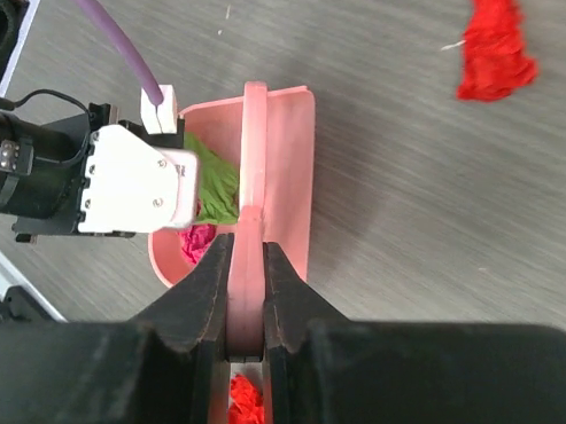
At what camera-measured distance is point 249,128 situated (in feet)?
0.553

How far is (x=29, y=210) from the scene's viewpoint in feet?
0.826

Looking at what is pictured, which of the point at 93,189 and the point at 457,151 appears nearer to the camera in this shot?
the point at 93,189

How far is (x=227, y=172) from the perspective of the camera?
1.077 ft

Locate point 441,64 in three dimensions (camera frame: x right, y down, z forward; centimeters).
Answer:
(10.4, -9.7, 29.8)

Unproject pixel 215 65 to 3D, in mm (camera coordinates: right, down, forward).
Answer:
(-57, -123, 371)

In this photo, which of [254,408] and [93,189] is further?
[254,408]

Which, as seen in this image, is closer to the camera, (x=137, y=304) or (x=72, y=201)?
(x=72, y=201)

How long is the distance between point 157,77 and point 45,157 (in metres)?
0.179

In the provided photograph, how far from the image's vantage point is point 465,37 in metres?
0.285

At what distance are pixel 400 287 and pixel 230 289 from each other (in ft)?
0.746

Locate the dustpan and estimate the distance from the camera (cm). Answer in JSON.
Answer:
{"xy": [291, 169], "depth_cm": 29.3}

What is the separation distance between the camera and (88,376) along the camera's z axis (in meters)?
0.032

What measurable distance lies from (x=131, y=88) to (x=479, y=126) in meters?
0.298

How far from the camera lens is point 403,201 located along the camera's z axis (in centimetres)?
30.8

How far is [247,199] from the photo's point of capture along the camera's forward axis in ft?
0.518

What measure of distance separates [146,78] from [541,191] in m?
0.234

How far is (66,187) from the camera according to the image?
0.254m
